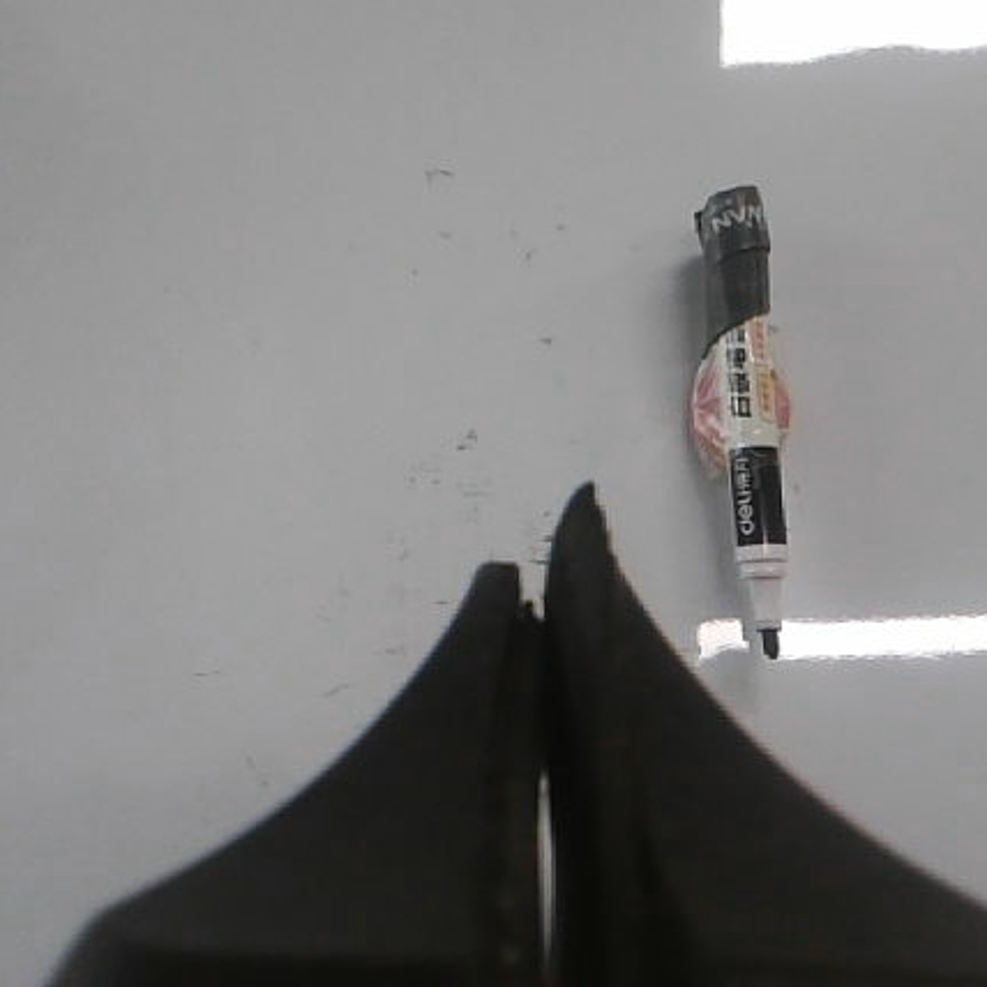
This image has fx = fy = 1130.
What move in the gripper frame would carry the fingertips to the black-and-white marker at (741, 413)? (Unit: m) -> 0.058 m to the right, then 0.050 m down, then 0.205 m forward
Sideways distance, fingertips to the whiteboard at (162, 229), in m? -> 0.126 m to the left
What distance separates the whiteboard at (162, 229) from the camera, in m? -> 0.381 m
